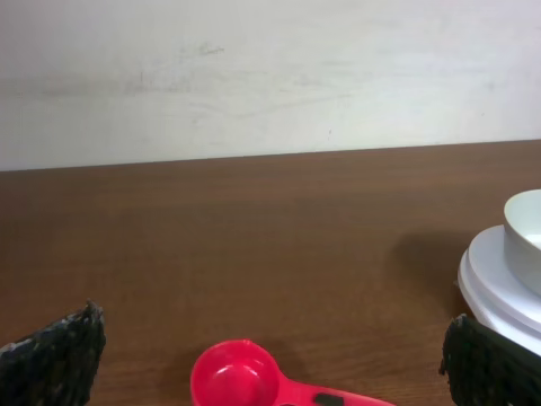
Less than 210 millimeters from the camera: is that where the spot at pixel column 482, row 245 is?
Answer:
no
How far away from the viewer does the spot at pixel column 64, row 35 sit? A rough figure will do.
Answer:
525 millimeters
How far is the spot at pixel column 193, row 89 located from the spot at pixel column 38, row 168? A rough figure will do.
Answer:
297 millimeters
Less than 900 millimeters between the lens and the spot at pixel column 193, row 89?
Answer:
yes
Tell which is farther away: the spot at pixel column 38, row 168 or the spot at pixel column 478, row 350.
Answer:
the spot at pixel column 38, row 168
what depth is the spot at pixel column 344, row 147 at
A rough figure will do.
Answer:
629 millimeters
Can you tell how far the spot at pixel column 296, row 294 is from the camera? A rough figure will do.
Answer:
340 millimeters
